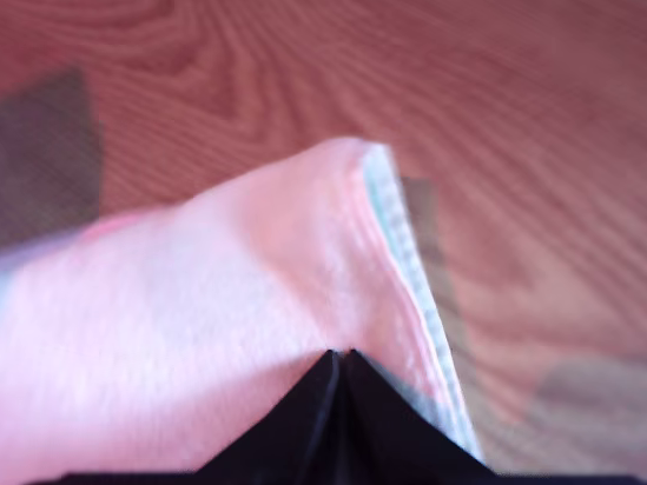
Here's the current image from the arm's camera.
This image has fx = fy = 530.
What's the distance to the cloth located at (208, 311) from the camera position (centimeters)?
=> 14.7
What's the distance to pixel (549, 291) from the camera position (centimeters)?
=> 13.3
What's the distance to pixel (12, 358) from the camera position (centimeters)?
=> 15.7
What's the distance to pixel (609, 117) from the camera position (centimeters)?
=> 14.6
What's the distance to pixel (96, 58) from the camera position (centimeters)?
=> 20.8
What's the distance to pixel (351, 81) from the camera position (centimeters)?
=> 17.3
